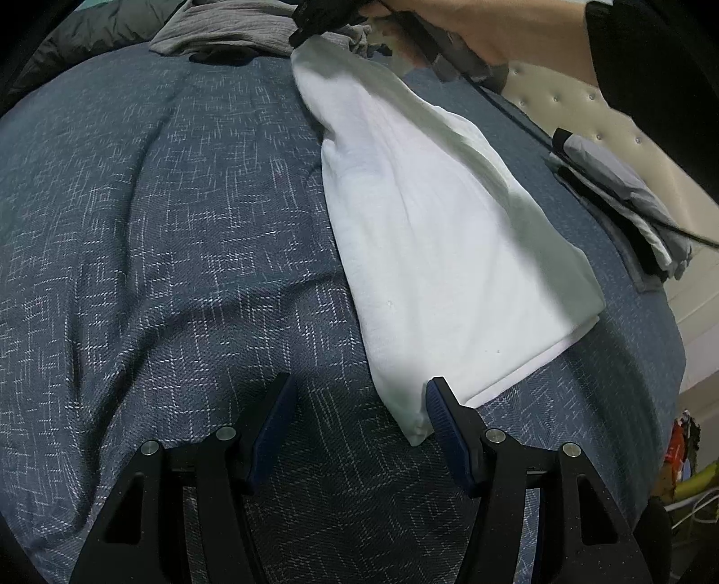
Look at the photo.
direct distance the white garment seen at (x=430, y=233)–the blue patterned bedspread seen at (x=157, y=225)	0.155m
more distant: the spot at pixel (x=153, y=347) or the white garment seen at (x=430, y=233)	the white garment seen at (x=430, y=233)
the spot at pixel (x=454, y=438) compared to the blue patterned bedspread seen at (x=157, y=225), nearer	the spot at pixel (x=454, y=438)
range to the spot at pixel (x=189, y=502)	0.069m
